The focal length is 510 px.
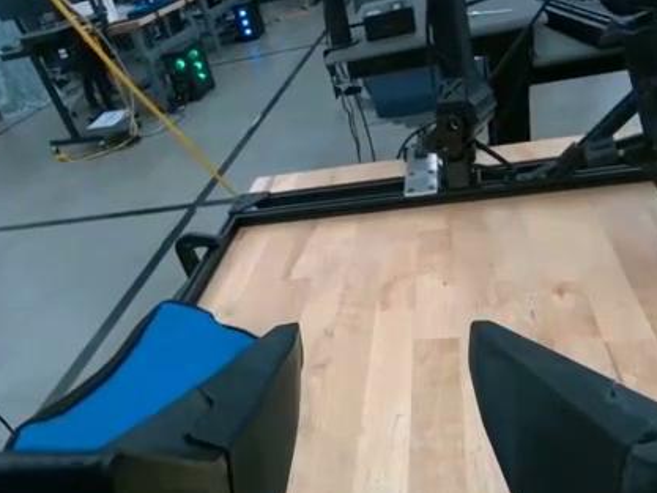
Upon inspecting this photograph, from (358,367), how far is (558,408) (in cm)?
49.1

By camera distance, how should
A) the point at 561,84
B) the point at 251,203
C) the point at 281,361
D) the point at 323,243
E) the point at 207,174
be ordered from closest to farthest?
the point at 281,361 → the point at 323,243 → the point at 251,203 → the point at 561,84 → the point at 207,174

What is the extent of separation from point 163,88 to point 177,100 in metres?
0.18

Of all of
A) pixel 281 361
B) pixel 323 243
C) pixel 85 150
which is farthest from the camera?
pixel 85 150

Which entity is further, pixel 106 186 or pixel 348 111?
pixel 106 186

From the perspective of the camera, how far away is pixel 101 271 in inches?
104.72

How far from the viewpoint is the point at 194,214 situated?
2.97 m

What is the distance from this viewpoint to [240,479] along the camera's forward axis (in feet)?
0.21

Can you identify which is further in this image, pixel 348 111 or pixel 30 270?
pixel 30 270

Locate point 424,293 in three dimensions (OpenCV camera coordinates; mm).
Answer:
(118, 58, 622)

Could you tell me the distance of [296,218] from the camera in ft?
2.77

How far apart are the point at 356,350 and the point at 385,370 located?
0.05 metres

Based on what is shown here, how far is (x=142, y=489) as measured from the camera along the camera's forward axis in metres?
0.04

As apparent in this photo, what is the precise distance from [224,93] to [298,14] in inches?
93.16

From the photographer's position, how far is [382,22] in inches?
44.34

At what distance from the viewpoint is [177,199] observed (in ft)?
10.49

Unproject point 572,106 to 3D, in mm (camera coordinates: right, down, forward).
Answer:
(1135, -651, 2334)

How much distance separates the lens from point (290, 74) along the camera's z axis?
4.91 m

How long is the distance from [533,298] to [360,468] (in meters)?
0.28

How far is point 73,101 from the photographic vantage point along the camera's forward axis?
497.7 centimetres

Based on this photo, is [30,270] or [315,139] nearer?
[30,270]

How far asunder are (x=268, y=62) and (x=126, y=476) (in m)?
5.95

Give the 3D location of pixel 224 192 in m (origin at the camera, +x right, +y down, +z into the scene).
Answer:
(-0.633, -0.327, 3.137)
